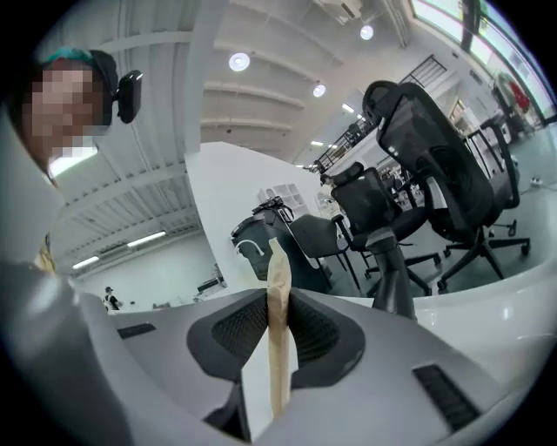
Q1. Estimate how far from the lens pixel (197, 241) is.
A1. 4076 mm

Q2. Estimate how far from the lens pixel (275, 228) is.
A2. 1217 mm

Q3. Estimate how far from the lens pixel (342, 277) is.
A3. 1313 mm

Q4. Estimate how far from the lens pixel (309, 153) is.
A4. 6102 mm

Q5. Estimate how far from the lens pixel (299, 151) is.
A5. 6099 mm

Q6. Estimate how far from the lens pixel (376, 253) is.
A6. 158 mm

